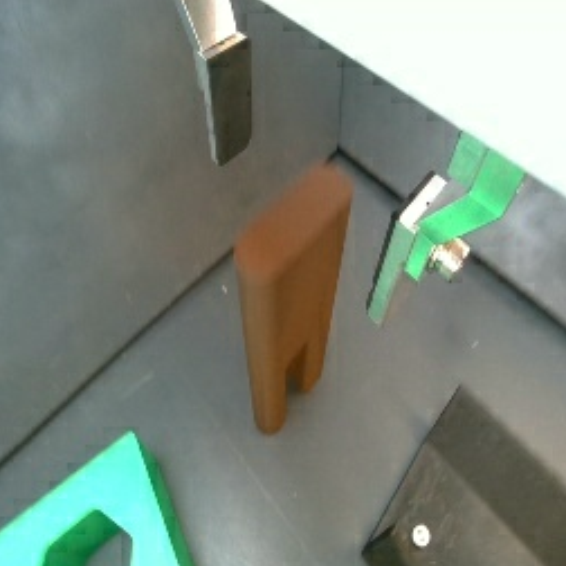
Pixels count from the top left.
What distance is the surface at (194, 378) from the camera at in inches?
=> 11.2 in
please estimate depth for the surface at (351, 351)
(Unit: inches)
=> 11.7 in
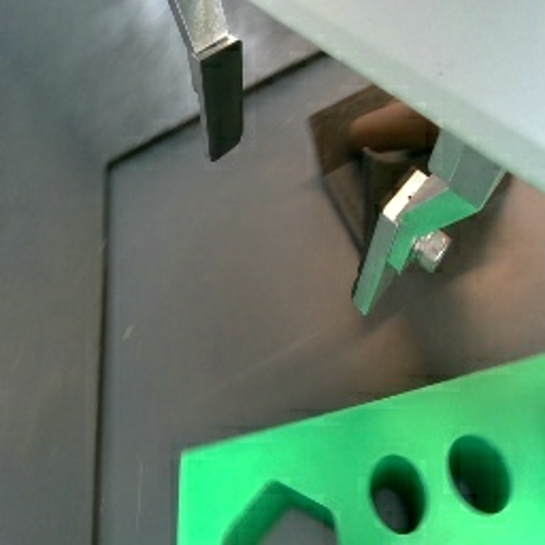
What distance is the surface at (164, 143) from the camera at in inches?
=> 15.1 in
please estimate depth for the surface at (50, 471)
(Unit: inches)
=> 7.7 in
